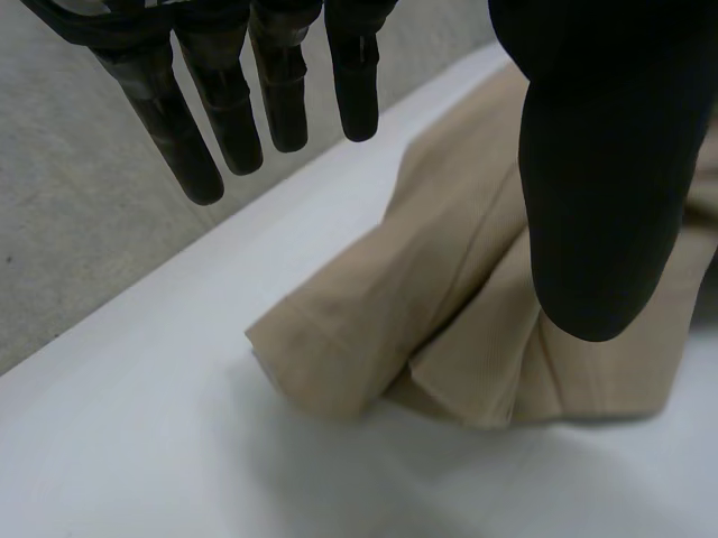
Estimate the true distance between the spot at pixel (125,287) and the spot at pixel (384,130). Estimated: 40.8 centimeters.
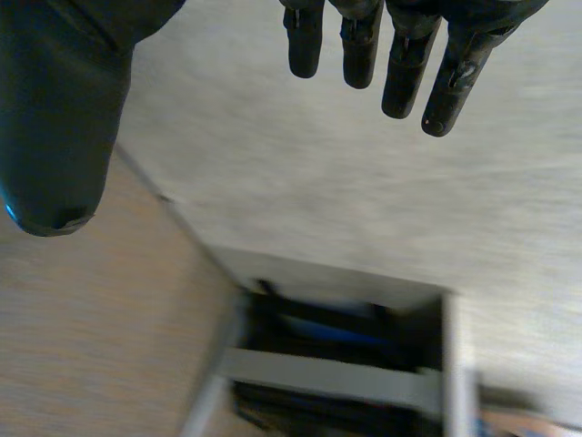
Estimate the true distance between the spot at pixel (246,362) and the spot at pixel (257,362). Estimated: 4.2 centimeters.
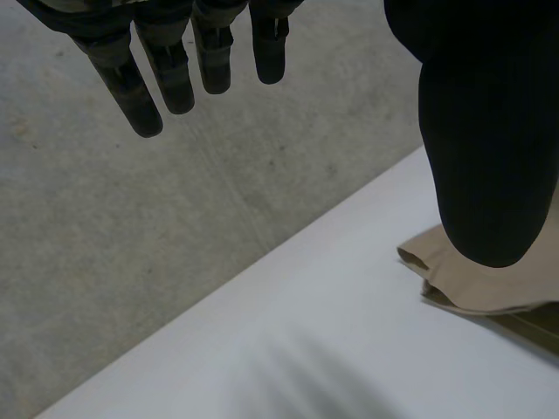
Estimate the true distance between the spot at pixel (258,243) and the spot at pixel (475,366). Estimated: 50.5 centimeters.
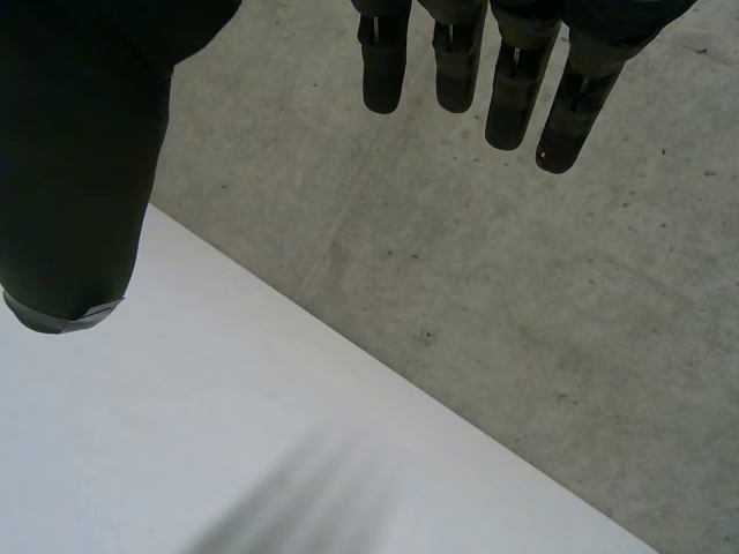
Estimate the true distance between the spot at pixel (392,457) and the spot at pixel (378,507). Estimated: 8.3 centimeters.
